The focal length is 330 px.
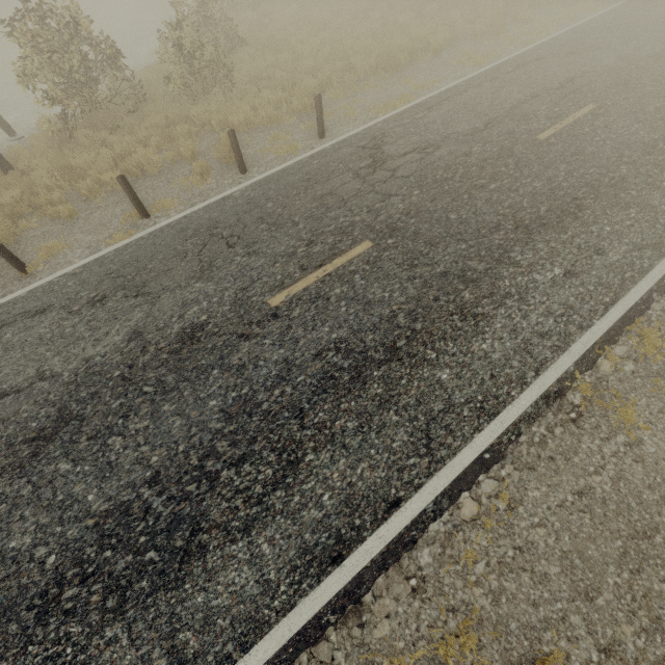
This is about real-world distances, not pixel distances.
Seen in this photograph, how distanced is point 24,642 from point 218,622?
2.01 m

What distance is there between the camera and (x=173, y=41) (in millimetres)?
10242

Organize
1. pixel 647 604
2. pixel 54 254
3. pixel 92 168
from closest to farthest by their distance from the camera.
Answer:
pixel 647 604 → pixel 54 254 → pixel 92 168

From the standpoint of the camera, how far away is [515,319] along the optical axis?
5133mm

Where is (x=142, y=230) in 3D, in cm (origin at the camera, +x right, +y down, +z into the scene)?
(-421, -227, 738)

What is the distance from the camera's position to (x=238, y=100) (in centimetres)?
1096

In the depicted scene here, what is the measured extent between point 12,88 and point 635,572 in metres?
24.0

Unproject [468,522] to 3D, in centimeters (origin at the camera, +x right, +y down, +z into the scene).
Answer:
(159, 222, 389)

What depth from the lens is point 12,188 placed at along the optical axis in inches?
317

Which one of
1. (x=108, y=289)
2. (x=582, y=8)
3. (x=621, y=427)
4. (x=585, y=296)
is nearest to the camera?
(x=621, y=427)

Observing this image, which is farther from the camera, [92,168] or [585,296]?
[92,168]

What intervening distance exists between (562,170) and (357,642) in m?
8.77

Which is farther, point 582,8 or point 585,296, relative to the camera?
point 582,8

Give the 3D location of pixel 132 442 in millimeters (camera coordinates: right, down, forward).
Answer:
(-2691, 1475, 4473)

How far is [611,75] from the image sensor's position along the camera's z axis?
9148 millimetres

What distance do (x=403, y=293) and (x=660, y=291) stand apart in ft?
13.5

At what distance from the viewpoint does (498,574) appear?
362 cm

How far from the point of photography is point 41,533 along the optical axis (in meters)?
3.95

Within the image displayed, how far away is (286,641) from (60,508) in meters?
3.11

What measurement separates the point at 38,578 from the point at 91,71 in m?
13.0

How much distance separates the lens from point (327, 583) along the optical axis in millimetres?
3561

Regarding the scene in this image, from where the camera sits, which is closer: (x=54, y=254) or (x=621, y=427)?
(x=621, y=427)

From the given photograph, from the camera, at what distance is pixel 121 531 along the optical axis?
3.91 metres
